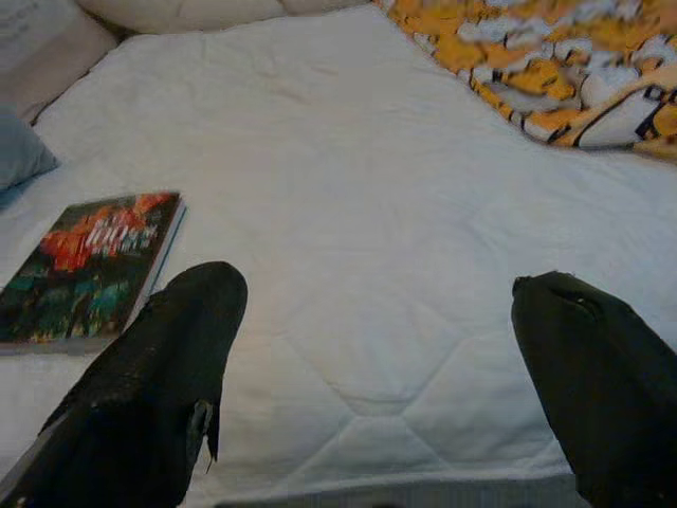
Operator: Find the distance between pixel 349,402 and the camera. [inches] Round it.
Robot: 14 in.
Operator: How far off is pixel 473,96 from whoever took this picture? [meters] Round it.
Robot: 0.68 m.
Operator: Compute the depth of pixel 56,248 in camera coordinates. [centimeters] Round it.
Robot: 45 cm.
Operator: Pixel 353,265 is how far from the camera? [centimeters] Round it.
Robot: 42 cm.
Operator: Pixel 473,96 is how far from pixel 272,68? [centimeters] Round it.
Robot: 41 cm.
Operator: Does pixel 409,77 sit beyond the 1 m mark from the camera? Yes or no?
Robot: No.
